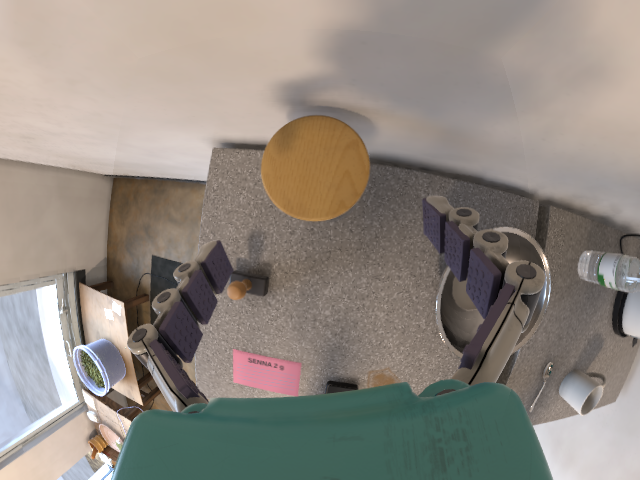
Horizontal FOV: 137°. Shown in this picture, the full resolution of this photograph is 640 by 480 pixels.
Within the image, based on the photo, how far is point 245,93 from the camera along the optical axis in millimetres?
228

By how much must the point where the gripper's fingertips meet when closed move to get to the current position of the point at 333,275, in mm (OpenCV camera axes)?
(20, 58, 268)

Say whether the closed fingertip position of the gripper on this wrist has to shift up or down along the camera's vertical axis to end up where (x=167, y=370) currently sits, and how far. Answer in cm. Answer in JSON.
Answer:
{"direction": "down", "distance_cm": 4.4}

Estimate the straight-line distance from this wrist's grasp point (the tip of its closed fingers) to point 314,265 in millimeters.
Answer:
274

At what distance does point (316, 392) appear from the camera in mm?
434

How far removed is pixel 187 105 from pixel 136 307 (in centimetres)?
163.7

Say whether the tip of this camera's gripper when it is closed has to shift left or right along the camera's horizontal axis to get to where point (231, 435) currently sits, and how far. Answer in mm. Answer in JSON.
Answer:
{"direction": "left", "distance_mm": 16}

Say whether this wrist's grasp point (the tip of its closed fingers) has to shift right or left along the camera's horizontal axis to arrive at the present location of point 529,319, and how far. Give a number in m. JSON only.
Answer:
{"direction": "right", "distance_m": 0.073}

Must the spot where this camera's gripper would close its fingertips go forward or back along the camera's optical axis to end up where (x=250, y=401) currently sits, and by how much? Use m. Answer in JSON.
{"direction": "back", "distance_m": 0.102}

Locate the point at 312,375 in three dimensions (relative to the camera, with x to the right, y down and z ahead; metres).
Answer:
(-0.013, 0.239, 0.432)

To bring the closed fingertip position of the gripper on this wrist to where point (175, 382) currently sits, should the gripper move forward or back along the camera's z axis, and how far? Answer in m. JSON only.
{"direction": "back", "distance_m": 0.084}

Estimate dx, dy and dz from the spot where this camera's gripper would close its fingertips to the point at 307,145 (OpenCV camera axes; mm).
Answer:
(-12, -83, 82)

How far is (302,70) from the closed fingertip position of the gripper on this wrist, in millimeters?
132

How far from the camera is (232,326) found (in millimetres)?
442

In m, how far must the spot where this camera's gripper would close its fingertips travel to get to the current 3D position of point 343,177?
0.098

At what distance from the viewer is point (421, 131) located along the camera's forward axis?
26.1cm

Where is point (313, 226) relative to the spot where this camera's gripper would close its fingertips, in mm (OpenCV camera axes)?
(-11, -19, 267)

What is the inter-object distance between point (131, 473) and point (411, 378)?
0.480 metres

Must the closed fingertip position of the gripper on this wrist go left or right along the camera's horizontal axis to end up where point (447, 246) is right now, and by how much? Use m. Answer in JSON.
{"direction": "right", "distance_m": 0.058}

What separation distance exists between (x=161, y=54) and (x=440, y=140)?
29.2cm
